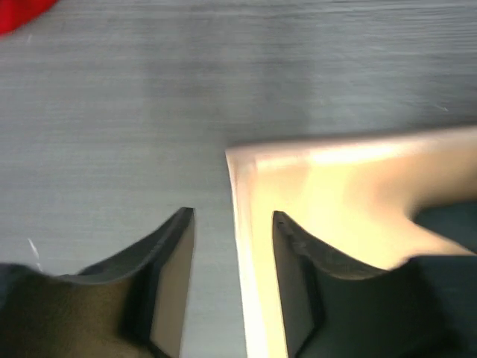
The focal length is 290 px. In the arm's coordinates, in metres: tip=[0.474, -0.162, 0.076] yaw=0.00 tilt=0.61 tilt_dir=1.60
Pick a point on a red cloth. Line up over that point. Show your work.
Red cloth: pixel (17, 13)
Where the gripper would land: (234, 187)
Gap right in the picture ~ -0.123 m
Gap up in the picture ~ 0.104 m
Picture right, in the arm's axes = (cos(yaw), sin(yaw)) = (cos(0.00), sin(0.00)) = (1.000, 0.000)
Picture up, in the arm's axes = (-sin(yaw), cos(yaw)) = (0.000, 1.000)
Move = gap right * picture right + gap up * picture up = -0.123 * (1.000, 0.000) + 0.104 * (0.000, 1.000) = (-0.123, 0.104) m
New position = tip + move = (0.474, -0.162) + (-0.123, 0.104) = (0.351, -0.058) m
Length of the move = sqrt((-0.123)**2 + 0.104**2) = 0.161 m
Lined up before the move (within 0.02 m)? 0.161 >= 0.02, so no
